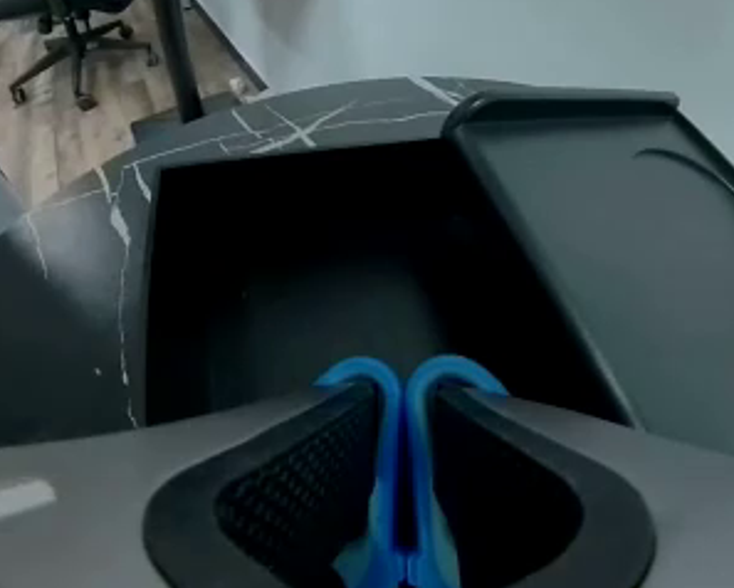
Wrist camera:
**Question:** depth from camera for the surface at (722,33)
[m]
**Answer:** 0.210 m

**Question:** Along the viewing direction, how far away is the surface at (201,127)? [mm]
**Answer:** 229 mm

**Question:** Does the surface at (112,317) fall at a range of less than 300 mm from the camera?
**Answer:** Yes

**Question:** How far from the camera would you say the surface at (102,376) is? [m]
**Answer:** 0.162 m

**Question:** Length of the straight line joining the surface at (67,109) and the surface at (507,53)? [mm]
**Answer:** 2055 mm

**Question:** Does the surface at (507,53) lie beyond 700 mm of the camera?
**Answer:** No

